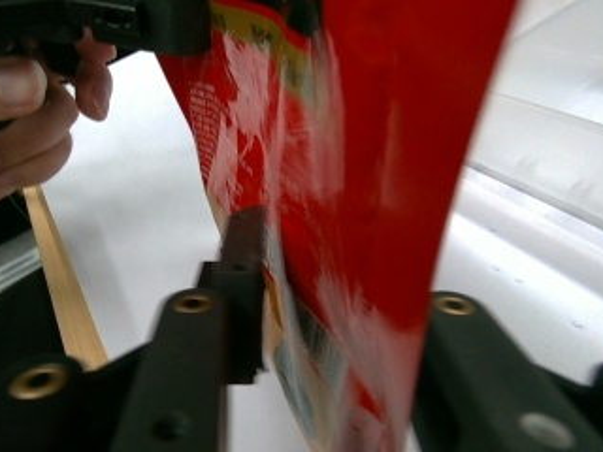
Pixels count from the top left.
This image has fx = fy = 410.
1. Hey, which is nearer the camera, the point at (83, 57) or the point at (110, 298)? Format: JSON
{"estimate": "point at (83, 57)"}
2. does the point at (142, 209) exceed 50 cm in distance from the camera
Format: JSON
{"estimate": false}
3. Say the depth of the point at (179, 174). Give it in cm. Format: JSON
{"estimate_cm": 27.7}
